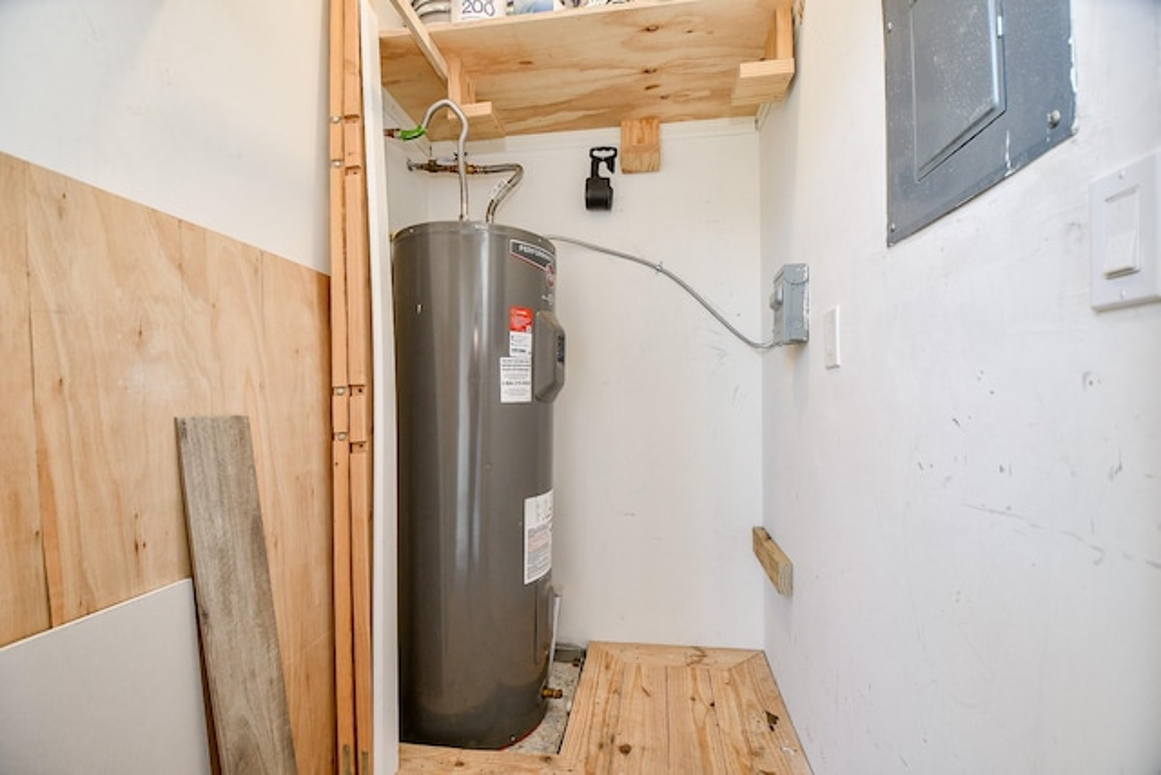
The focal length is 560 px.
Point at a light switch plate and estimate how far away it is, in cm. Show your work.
Position in the image: (1127, 236)
Edges: (1121, 305), (1134, 162)
Size in the image = √((1134 - 1121)² + (305 - 162)²) = 144 px
Real size ≈ 13.5 cm
Depth = focal length · real size / size in the image = 560 · 13.5 / 144 = 52.5 cm
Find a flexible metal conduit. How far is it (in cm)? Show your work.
Position in the image: (673, 278)
Edges: (545, 235), (773, 345)
Size in the image = √((773 - 545)² + (345 - 235)²) = 253 px
Real size ≈ 72.6 cm
Depth = focal length · real size / size in the image = 560 · 72.6 / 253 = 160.7 cm
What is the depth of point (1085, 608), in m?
0.56
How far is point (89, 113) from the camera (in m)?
0.77
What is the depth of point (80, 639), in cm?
72.5
